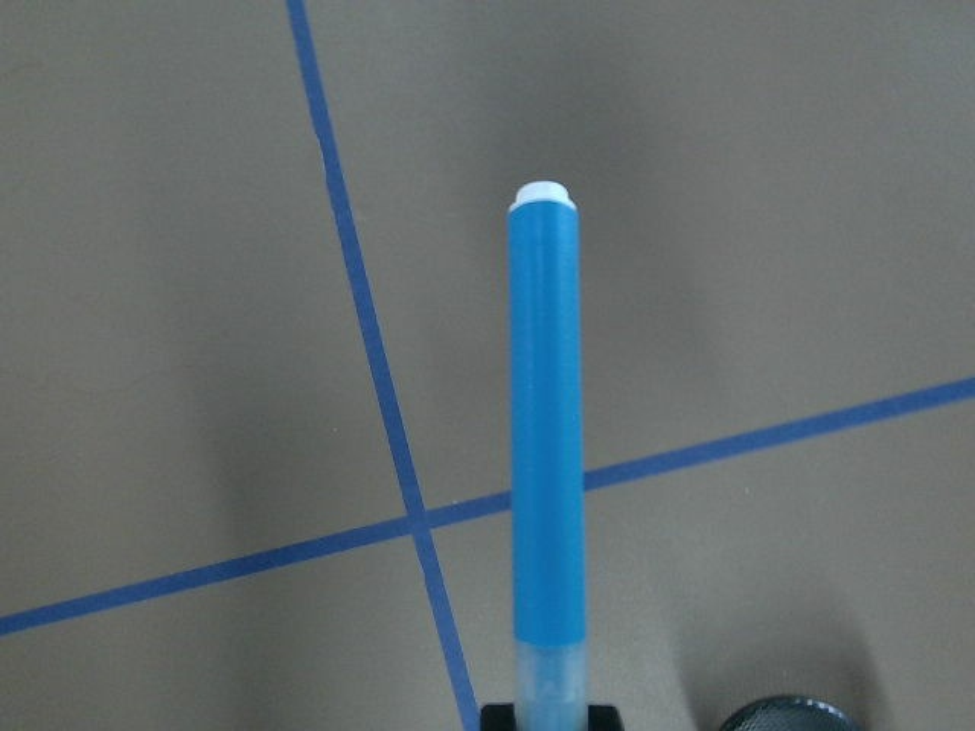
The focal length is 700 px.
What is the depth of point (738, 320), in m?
0.360
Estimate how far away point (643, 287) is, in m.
0.366
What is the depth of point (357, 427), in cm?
38.2
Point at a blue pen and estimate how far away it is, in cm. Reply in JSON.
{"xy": [543, 220], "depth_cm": 14.2}
